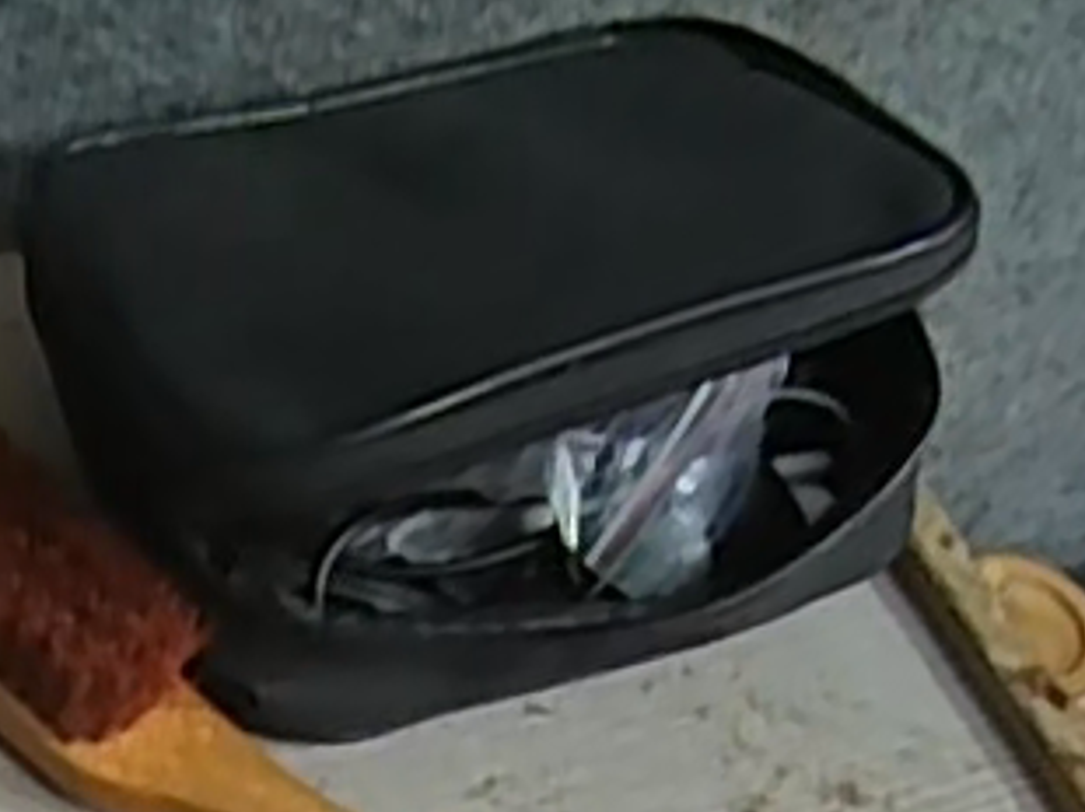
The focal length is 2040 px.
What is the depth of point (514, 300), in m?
0.350
